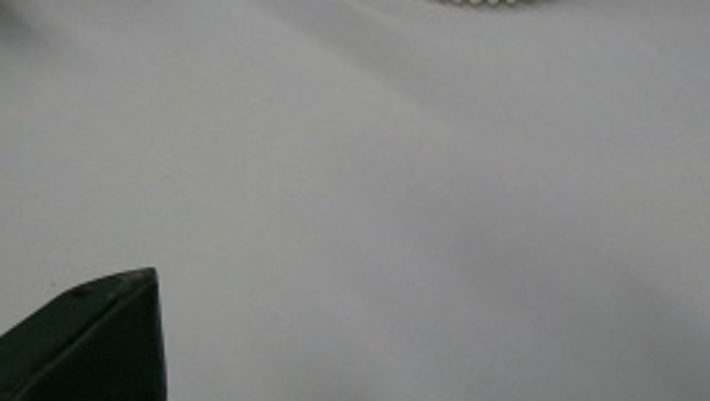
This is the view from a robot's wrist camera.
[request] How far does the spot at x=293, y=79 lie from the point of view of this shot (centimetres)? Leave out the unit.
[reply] 23.8
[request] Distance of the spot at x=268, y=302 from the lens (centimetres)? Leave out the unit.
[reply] 17.4
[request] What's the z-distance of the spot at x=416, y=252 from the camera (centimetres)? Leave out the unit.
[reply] 17.6
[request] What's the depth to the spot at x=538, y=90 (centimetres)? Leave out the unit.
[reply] 20.9
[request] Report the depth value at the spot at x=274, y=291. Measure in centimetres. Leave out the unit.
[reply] 17.6
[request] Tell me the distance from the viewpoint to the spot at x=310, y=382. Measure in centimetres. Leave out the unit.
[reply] 15.5
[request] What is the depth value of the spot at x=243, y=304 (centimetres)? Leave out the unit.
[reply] 17.6
